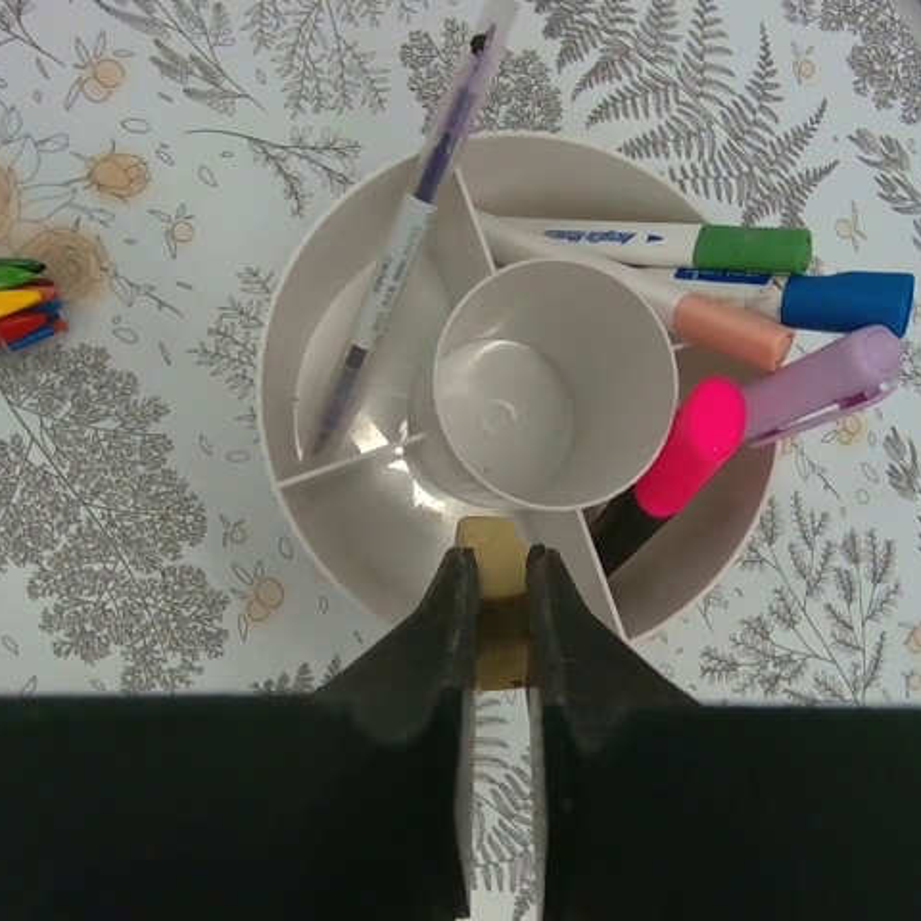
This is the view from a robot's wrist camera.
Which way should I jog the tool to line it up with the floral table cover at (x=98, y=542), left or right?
left
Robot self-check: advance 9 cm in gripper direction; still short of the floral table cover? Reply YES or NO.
NO
